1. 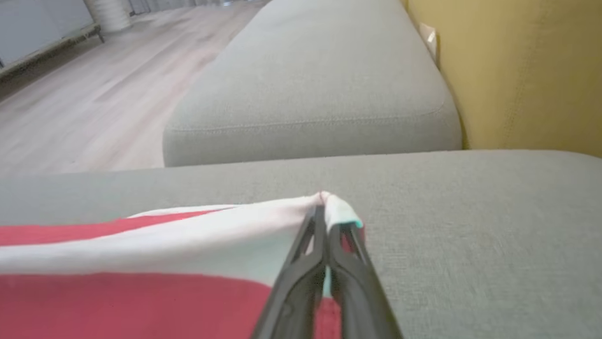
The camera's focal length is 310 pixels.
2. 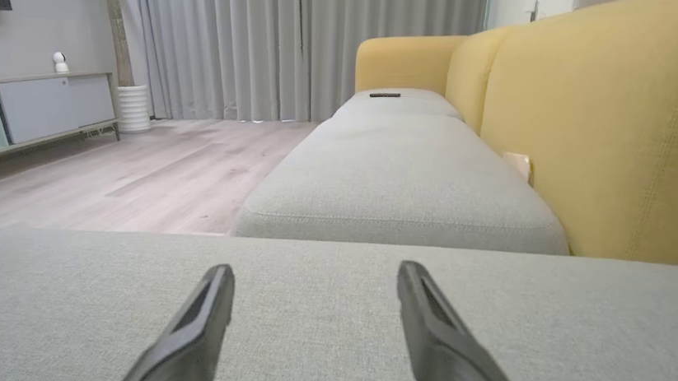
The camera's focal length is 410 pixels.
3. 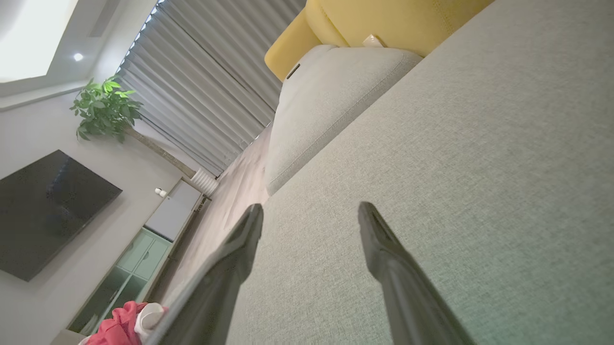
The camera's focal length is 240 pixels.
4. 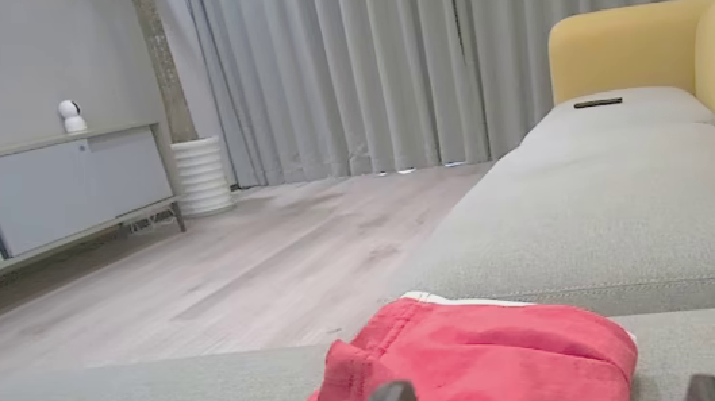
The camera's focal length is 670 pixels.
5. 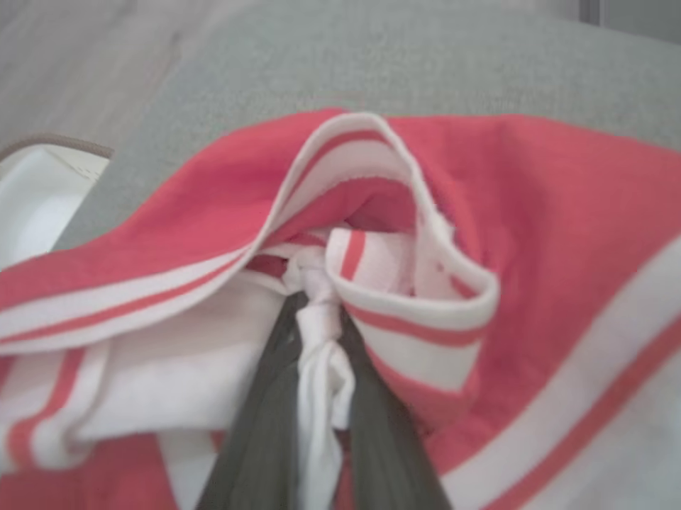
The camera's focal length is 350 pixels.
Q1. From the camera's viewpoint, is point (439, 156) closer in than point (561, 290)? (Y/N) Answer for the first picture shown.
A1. N

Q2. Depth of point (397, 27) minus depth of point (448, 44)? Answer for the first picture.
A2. Approximately 171 millimeters.

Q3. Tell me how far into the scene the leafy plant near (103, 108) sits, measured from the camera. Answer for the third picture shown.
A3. The depth is 2765 millimeters.

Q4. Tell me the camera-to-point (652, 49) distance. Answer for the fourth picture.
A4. Point (652, 49) sits about 2734 millimeters away.

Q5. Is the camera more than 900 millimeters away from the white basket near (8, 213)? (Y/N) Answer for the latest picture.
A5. N

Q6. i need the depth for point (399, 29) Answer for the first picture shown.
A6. About 810 millimeters.

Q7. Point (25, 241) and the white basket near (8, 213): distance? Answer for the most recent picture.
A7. Around 44 millimeters.

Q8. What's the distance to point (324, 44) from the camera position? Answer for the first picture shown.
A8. 739 millimeters or so.

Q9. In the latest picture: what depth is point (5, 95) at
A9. 659 millimeters from the camera.

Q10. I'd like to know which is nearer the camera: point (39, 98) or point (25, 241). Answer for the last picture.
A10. Point (25, 241), I think.

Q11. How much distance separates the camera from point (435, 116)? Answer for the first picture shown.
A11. It's roughly 523 millimeters from the lens.

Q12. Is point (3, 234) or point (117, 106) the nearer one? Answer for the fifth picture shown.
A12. Point (3, 234) is closer.

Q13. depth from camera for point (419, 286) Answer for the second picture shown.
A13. Its depth is about 93 millimeters.

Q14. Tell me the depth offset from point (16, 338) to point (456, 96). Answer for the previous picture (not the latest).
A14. Close to 1784 millimeters.

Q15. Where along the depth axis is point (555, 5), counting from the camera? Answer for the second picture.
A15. It's 1899 millimeters away.

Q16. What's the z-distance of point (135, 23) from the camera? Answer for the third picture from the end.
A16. 2957 millimeters, roughly.

